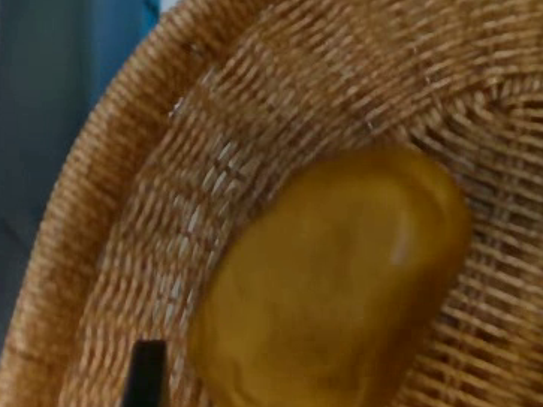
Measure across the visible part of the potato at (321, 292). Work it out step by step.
Real span ~ 5.6 cm
Edge pixels: (235, 240), (417, 350)
Span in the image = sqrt((417 - 235)**2 + (350 - 240)**2) = 213 px
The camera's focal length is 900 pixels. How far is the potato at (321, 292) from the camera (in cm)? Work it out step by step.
Distance from the camera = focal length * real span / span in the image = 900 * 5.6 / 213 = 23.7 cm
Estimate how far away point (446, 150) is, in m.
0.271
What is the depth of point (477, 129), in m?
0.267
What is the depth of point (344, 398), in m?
0.227
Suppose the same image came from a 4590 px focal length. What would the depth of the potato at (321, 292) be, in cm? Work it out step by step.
Distance from the camera = focal length * real span / span in the image = 4590 * 5.6 / 213 = 120.7 cm
